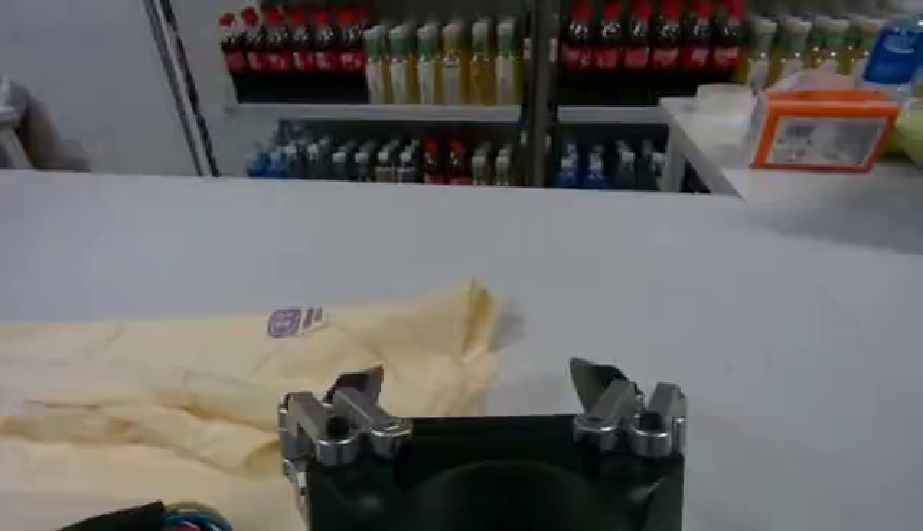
Give me the width of the orange box, please. Use cm. Leave out the unit. 10.5
Which of these two is further from the camera: the orange box, the cloth @ (139, 400)? orange box
